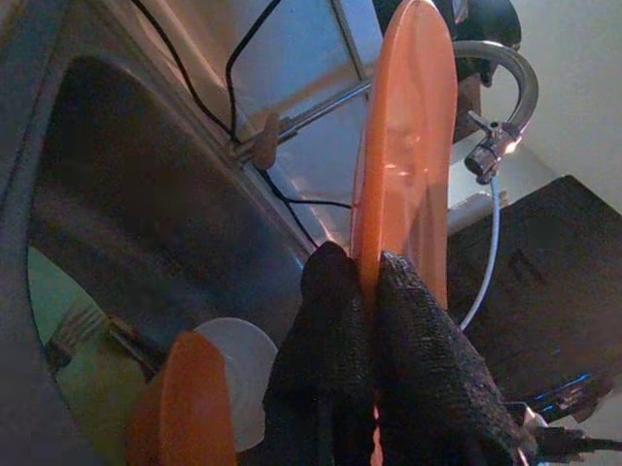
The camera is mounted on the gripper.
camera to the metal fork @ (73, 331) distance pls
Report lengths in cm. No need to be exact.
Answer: About 36 cm.
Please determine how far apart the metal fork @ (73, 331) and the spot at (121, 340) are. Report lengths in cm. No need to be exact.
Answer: About 6 cm.
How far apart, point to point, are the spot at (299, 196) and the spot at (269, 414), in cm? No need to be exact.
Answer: About 64 cm.
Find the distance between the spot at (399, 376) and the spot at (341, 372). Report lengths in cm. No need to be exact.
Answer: About 1 cm.
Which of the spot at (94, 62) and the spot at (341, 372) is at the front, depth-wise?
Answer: The spot at (341, 372).
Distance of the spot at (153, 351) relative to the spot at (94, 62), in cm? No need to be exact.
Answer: About 30 cm.
